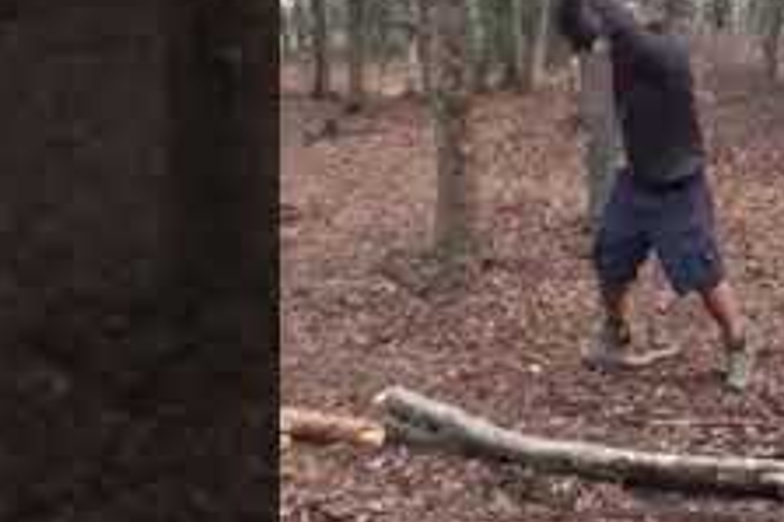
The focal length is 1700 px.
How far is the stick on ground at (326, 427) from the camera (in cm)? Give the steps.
Edge pixels: (280, 421), (386, 436)
True size ≈ 35.9 cm
Size in pixels = sqrt((386 - 280)^2 + (436 - 421)^2) = 107 px
Depth = focal length * true size / size in pixels = 1700 * 35.9 / 107 = 570.4 cm
